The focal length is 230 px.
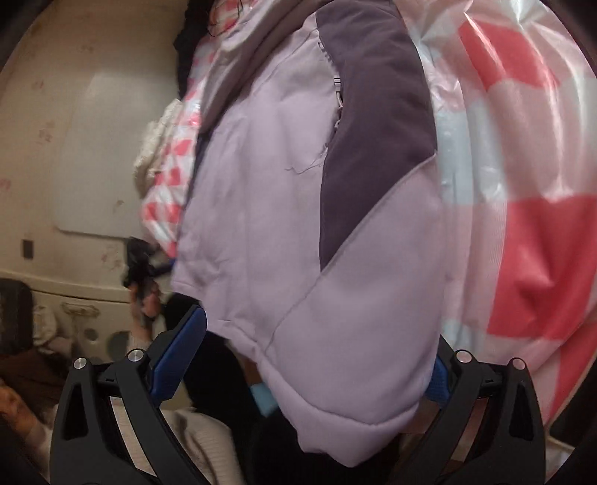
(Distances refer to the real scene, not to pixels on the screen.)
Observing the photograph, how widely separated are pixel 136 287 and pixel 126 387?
0.446m

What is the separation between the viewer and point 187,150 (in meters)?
0.599

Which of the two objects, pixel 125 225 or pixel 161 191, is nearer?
pixel 161 191

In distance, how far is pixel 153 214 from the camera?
647 millimetres

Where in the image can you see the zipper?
(339,100)

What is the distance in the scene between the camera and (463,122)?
102 millimetres

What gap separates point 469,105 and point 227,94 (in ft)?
1.349

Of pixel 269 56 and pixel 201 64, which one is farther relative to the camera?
pixel 201 64

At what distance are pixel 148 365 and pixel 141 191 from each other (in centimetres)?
85.7

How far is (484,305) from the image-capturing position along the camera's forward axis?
8.6 cm

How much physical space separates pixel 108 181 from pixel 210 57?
70.6 centimetres

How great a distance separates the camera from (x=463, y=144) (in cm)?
10.3

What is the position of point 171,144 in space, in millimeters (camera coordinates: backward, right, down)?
(-658, -435, -346)

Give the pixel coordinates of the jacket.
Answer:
[284, 194]

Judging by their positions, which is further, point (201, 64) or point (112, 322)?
point (112, 322)

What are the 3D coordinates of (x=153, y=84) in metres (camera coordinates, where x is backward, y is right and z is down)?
(-0.769, -0.713, -0.790)

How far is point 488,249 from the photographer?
0.290 ft

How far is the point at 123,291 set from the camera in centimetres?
86.4

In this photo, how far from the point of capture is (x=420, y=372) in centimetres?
6.9
